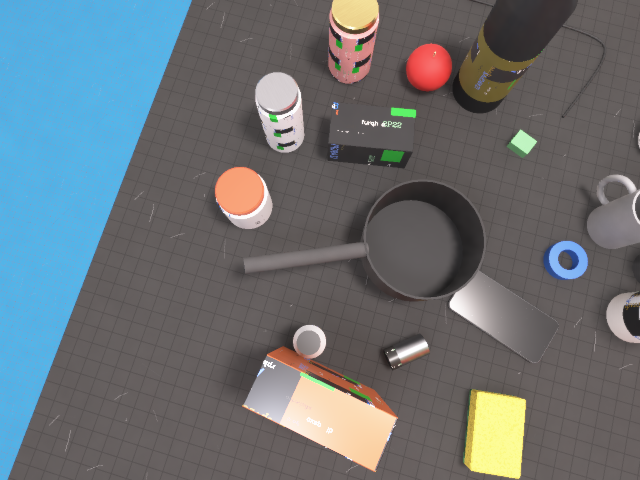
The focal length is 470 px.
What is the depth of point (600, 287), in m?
0.732
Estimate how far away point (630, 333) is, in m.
0.680
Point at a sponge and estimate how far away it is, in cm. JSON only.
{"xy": [494, 433], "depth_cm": 65.8}
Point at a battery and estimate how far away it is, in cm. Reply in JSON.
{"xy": [406, 351], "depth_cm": 68.4}
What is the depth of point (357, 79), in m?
0.781
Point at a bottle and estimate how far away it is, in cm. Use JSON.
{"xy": [309, 341], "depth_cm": 58.2}
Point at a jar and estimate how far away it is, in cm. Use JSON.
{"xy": [352, 38], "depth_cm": 66.8}
